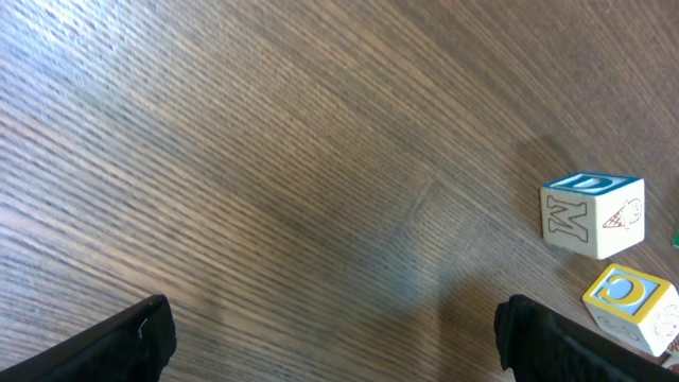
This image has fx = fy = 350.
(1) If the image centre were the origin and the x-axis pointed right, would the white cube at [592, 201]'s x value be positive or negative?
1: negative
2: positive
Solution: 2: positive
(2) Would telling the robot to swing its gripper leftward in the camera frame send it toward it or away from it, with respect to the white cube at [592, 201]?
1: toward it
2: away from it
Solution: 2: away from it
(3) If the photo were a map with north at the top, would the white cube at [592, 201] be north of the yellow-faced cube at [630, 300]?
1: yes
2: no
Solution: 1: yes
